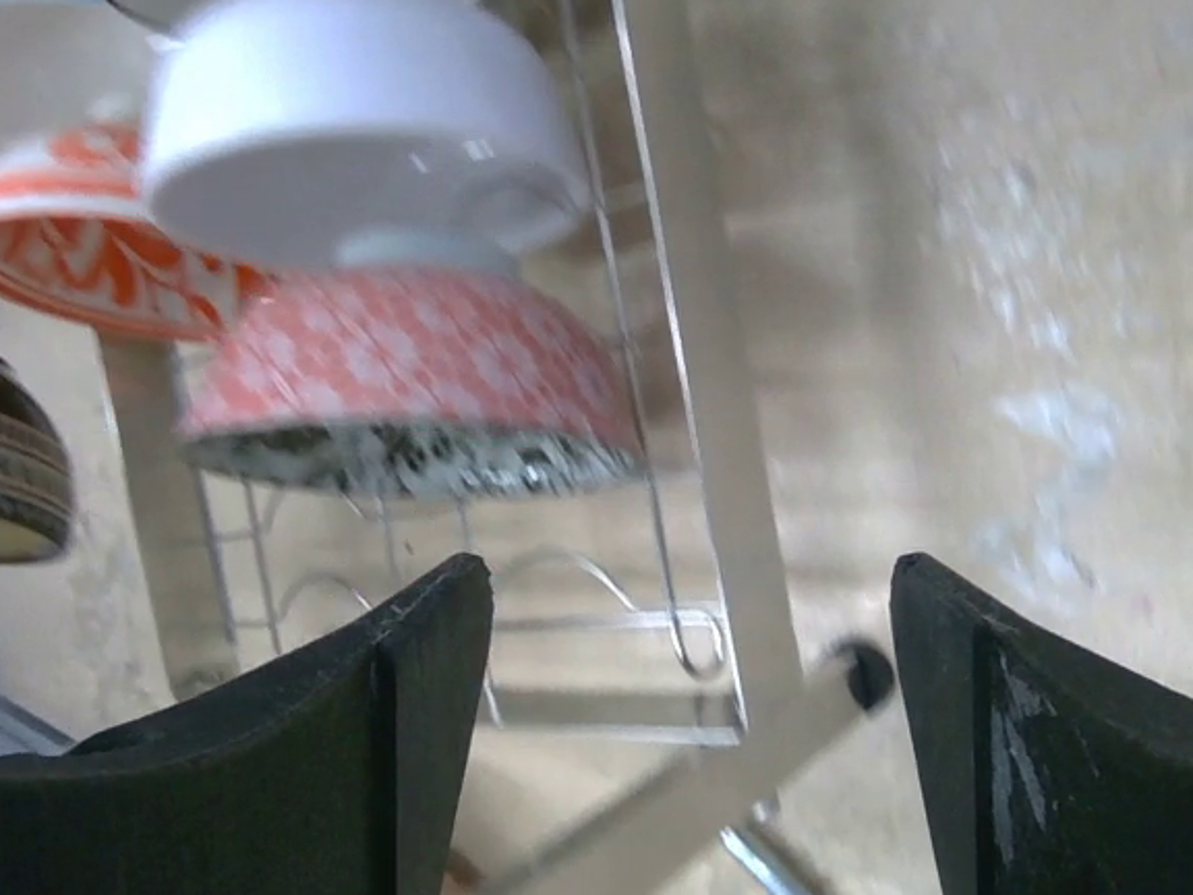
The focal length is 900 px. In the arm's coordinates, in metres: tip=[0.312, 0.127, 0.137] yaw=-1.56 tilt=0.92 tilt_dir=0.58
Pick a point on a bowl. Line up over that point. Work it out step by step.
Bowl: pixel (52, 237)
Where the gripper would land: (955, 473)
Gap right in the picture ≈ -0.248 m
Gap up in the picture ≈ 0.069 m
Picture right, in the arm's axes = (cos(yaw), sin(yaw)) = (cos(-1.56), sin(-1.56)) = (0.011, -1.000)
Picture up, in the arm's axes = (-sin(yaw), cos(yaw)) = (1.000, 0.011)
Move = gap right · picture right + gap up · picture up = -0.248 · (0.011, -1.000) + 0.069 · (1.000, 0.011) = (0.066, 0.249) m
New position = tip + move = (0.312, 0.127) + (0.066, 0.249) = (0.378, 0.376) m
Distance to move = √(0.066² + 0.249²) = 0.258 m
Lined up before the move (within 0.02 m)? 0.258 ≥ 0.02, so no
